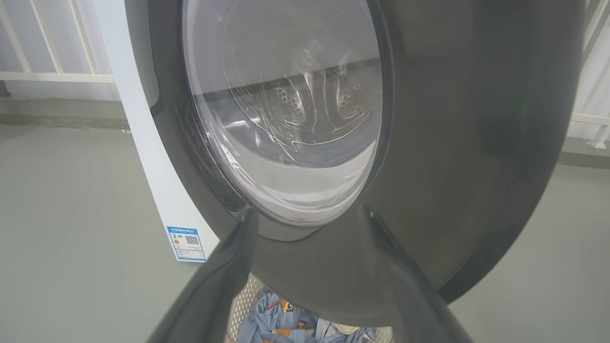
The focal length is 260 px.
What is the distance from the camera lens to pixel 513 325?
1.679 ft

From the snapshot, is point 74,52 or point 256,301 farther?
point 74,52

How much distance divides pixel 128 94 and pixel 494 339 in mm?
796

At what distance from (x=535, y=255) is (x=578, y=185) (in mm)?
582

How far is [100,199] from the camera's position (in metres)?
0.80

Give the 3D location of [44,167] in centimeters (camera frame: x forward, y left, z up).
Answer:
(92.4, 94.1, 1.6)

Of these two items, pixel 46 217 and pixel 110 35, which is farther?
pixel 46 217

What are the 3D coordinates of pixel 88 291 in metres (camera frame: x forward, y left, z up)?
(0.552, 0.463, -0.256)

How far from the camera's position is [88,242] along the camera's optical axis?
661mm

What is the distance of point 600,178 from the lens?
101.5 cm

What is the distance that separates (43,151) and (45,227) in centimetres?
51.6

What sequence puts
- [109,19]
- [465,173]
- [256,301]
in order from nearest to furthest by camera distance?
[465,173]
[109,19]
[256,301]

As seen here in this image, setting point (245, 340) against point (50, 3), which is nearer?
point (245, 340)

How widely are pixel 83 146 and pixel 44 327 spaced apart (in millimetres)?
802

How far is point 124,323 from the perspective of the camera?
501 mm

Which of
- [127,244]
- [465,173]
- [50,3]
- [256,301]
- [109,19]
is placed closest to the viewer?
[465,173]

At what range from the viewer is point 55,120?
3.693 ft

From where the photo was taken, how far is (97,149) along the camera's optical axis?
1.03 m

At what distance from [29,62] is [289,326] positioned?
1.53 meters

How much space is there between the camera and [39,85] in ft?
3.90

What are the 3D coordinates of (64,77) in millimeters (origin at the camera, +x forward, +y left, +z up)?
(1101, 1040, 405)

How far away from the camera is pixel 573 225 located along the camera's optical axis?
77.2cm

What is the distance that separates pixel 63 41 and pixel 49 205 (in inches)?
28.88
